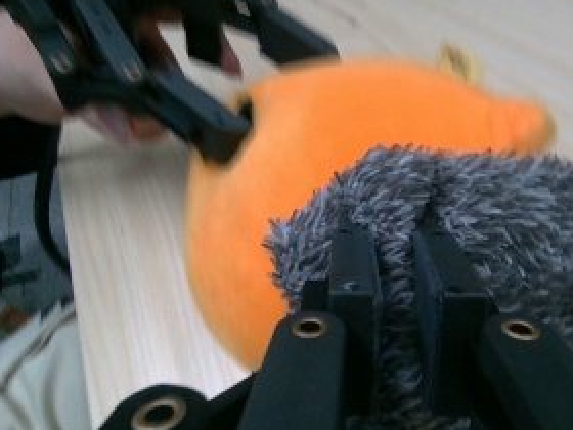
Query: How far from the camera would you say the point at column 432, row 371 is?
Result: 0.071m
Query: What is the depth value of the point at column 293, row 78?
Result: 0.162m
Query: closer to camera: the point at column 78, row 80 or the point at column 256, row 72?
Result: the point at column 78, row 80
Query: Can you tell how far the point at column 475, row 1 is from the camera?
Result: 0.360m
